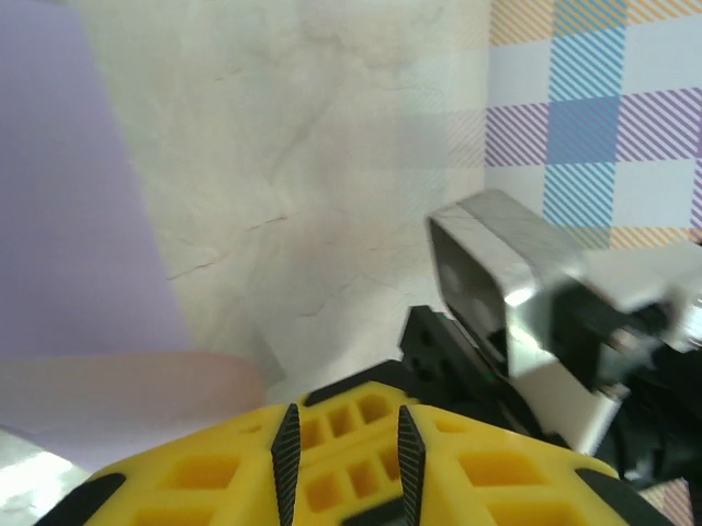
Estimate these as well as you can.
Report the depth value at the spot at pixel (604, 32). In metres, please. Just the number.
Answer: 0.548
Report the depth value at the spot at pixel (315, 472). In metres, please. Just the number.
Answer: 0.130
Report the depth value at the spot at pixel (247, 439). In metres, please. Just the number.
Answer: 0.073
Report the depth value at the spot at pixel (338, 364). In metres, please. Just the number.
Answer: 0.232
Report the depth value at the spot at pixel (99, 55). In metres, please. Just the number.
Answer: 0.105
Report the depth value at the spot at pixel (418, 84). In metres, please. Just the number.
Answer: 0.321
